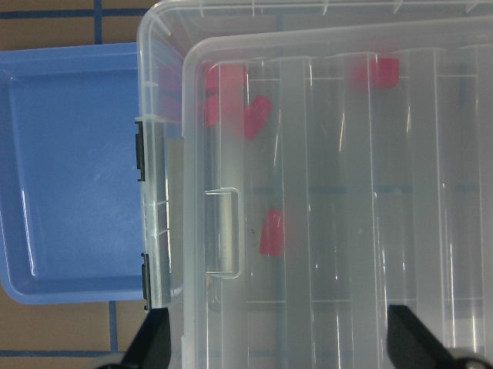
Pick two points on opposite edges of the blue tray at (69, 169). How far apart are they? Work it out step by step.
Physical size ≈ 33.5 cm
Edge pixels: (64, 48), (72, 301)
Size in the image = √((72 − 64)² + (301 − 48)²) = 253 px
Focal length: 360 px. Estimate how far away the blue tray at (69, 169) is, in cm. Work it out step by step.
Distance = focal length × physical size / size in the image = 360 × 33.5 / 253 = 47.7 cm
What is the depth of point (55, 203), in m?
0.489
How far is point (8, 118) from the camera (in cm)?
47.2
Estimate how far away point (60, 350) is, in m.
0.514
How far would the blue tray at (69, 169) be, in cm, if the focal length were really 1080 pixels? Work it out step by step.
Distance = focal length × physical size / size in the image = 1080 × 33.5 / 253 = 143.0 cm
